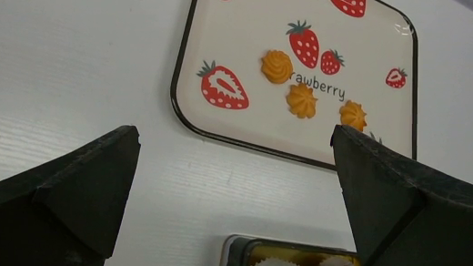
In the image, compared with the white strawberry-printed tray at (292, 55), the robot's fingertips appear lower.
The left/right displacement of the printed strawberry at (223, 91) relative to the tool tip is 2.2 centimeters to the left.
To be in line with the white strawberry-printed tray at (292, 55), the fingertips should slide 6.1 centimeters to the right.
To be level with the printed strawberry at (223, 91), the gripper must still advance 16.5 centimeters.
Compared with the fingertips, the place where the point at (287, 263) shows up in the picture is lower.
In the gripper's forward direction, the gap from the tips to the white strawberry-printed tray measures 23.5 centimeters.
